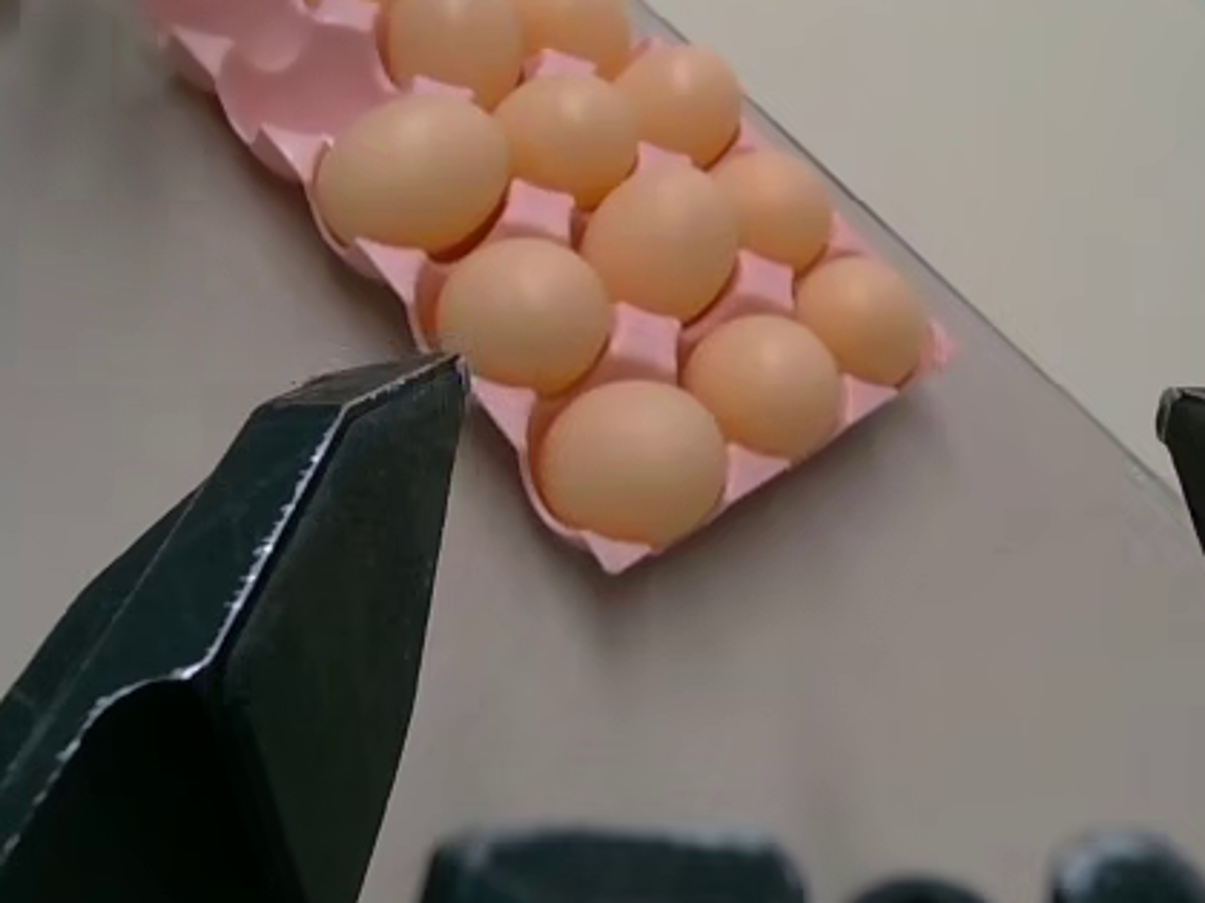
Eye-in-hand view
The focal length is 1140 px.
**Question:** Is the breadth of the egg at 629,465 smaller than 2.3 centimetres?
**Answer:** No

